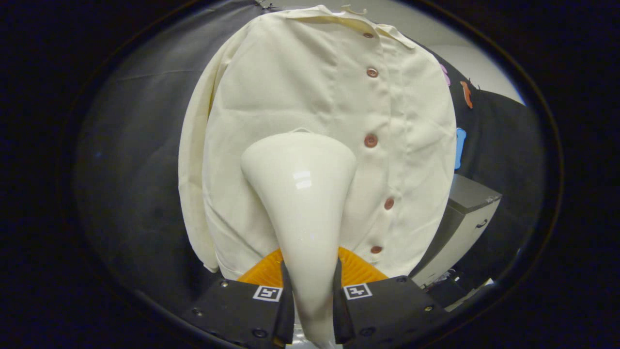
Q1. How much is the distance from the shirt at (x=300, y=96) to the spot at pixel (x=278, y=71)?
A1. 4.4 cm.

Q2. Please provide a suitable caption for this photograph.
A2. A robotic gripper holds a smooth white implement in front of a pale buttoned garment.

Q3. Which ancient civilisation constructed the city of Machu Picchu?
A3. The Inca civilisation

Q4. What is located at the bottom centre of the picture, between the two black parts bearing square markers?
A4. It is a glossy white object that is wide and rounded at the top and tapers towards the bottom.

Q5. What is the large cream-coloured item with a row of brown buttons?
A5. A button-up shirt

